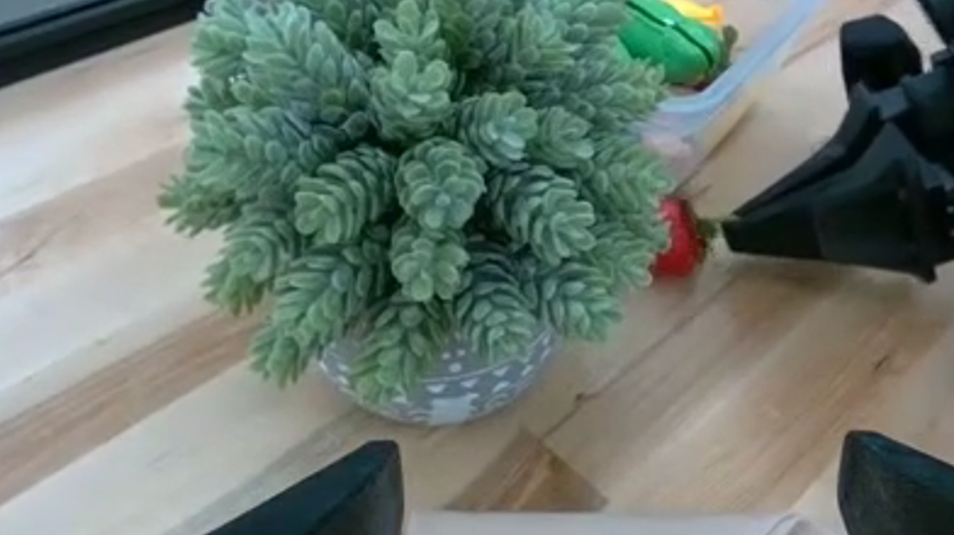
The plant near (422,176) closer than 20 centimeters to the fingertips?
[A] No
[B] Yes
B

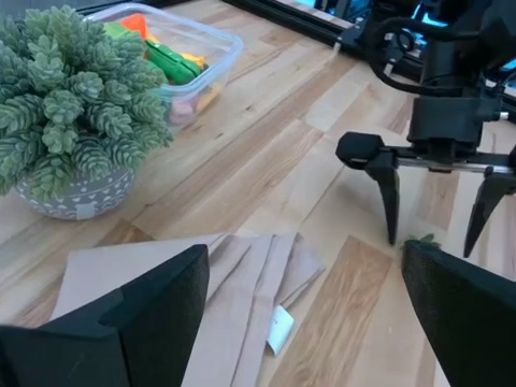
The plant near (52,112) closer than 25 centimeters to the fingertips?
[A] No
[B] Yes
B

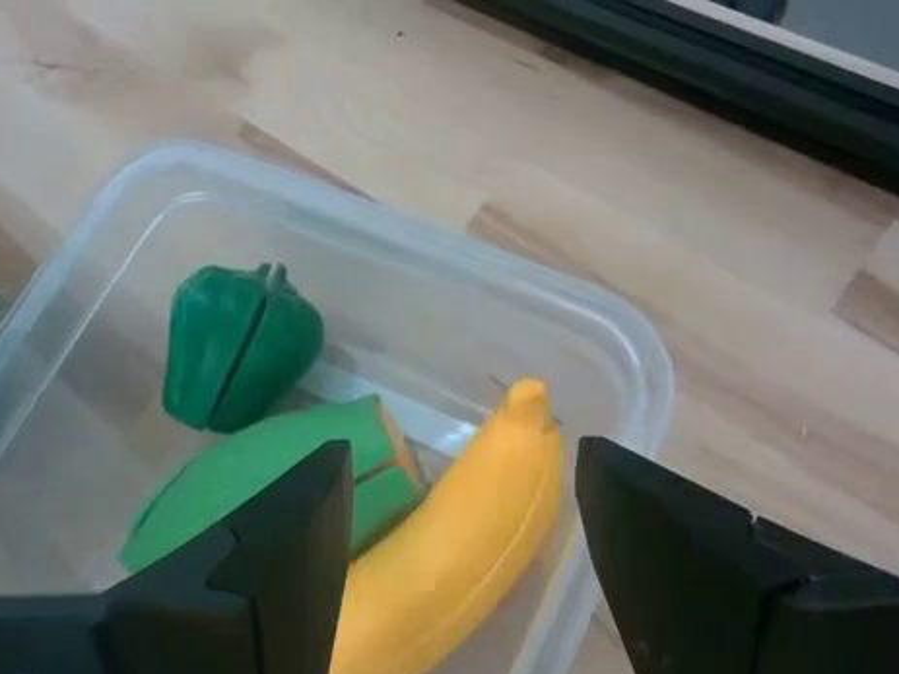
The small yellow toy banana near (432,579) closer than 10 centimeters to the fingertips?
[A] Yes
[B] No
A

